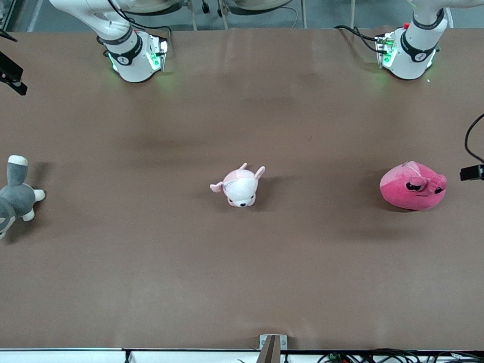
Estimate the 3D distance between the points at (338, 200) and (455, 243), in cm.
38.6
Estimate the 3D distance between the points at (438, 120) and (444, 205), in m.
0.323
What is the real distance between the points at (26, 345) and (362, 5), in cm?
272.2
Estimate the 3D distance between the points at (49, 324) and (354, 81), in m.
1.307
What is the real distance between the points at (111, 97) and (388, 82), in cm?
106.3
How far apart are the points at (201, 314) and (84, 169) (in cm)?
65.2
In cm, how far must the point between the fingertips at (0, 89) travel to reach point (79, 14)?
47.5
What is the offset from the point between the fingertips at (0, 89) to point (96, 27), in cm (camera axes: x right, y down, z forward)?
-2.1, -30.8, 40.0
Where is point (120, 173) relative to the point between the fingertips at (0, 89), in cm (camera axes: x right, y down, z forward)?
0.6, 15.0, 51.0
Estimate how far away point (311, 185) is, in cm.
113.1
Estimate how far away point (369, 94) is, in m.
1.261
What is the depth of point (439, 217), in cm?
108.3
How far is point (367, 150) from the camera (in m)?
1.174
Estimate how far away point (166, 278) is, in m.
1.034
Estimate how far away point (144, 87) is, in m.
1.285
